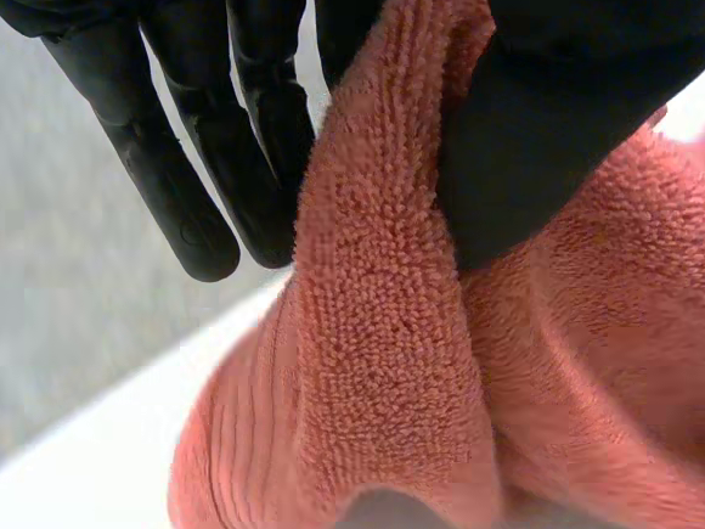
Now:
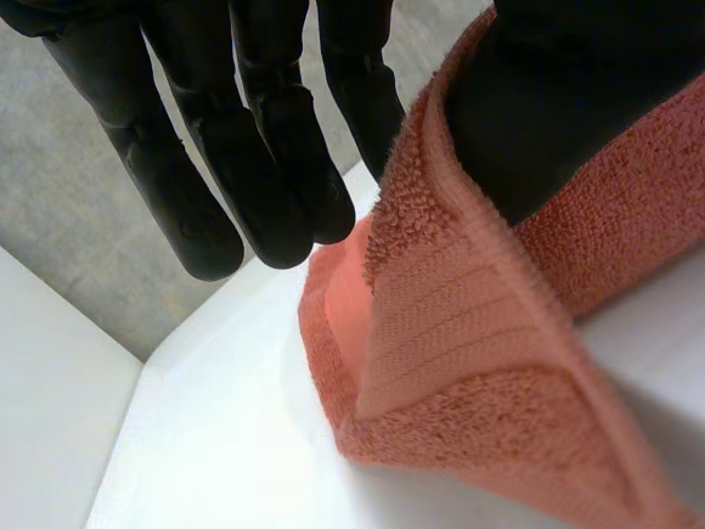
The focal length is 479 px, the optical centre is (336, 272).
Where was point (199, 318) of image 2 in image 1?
[34, 460]
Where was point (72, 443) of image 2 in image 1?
out of view
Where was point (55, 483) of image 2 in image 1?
out of view
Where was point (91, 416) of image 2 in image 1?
out of view
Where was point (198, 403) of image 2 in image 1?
out of view
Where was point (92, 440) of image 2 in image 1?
out of view
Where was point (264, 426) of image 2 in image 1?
out of view
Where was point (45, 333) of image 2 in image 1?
out of view
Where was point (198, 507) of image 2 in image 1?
out of view
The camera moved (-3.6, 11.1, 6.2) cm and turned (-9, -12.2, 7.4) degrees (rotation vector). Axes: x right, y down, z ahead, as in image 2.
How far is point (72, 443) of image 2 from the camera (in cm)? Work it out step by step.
Match in image 1: out of view, so can't triangulate
Estimated depth ~ 44.0 cm
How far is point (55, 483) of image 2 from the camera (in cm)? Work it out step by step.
Match in image 1: out of view, so can't triangulate
Estimated depth ~ 39.1 cm
